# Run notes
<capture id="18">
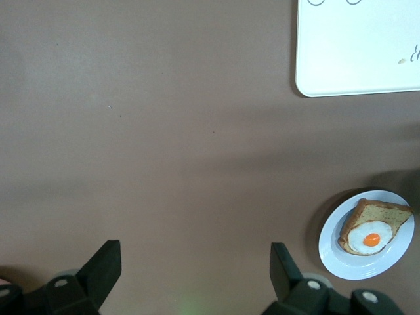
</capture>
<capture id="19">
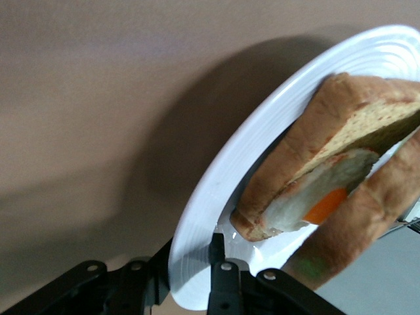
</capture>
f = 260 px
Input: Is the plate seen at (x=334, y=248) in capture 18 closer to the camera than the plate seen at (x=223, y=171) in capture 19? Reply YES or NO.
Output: NO.
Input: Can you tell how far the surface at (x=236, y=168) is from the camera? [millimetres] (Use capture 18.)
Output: 505
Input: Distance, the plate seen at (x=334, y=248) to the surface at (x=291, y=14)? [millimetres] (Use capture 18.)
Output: 482
